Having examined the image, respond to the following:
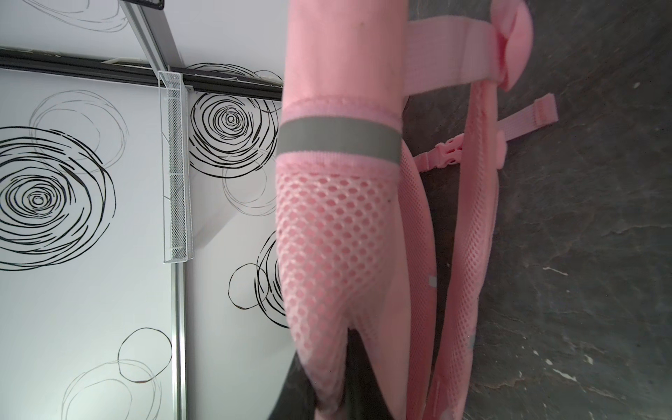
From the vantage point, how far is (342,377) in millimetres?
70

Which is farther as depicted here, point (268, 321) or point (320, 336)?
point (268, 321)

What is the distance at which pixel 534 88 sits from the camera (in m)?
0.19

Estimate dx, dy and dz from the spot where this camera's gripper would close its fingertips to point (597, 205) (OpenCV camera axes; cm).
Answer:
(18.3, -5.2, 6.4)

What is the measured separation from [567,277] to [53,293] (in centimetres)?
91.2

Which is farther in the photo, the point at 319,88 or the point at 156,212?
the point at 156,212

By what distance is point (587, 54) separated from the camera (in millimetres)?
161

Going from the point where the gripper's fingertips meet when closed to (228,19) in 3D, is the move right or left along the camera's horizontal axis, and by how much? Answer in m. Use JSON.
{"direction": "left", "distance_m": 0.230}

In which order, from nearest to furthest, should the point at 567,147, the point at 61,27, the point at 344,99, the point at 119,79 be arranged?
1. the point at 344,99
2. the point at 567,147
3. the point at 61,27
4. the point at 119,79

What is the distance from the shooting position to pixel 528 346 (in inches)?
7.87

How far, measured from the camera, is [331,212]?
68 millimetres

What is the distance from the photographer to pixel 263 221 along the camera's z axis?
72.8cm

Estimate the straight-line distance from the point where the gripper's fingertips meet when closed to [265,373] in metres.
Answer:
0.74

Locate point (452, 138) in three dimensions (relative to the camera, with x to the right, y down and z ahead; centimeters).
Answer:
(13.8, -7.3, 26.1)

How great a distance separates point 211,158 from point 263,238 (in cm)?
27.0

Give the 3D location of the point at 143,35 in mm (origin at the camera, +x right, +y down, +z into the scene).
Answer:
(-401, -353, 509)

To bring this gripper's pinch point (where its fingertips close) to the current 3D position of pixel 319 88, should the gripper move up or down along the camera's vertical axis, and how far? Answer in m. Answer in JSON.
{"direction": "up", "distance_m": 0.083}

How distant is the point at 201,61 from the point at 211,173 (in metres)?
0.30

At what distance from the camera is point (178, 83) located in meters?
0.62

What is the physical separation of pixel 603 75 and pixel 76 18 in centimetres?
85.3

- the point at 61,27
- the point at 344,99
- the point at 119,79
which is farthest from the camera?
the point at 119,79

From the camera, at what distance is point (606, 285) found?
0.16 meters

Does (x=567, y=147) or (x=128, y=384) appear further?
(x=128, y=384)

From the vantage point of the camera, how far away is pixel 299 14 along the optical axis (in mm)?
70

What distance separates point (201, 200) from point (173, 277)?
205mm

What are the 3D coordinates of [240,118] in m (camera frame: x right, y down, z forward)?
(-0.274, -0.266, 0.738)

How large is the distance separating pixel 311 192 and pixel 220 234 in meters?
0.69
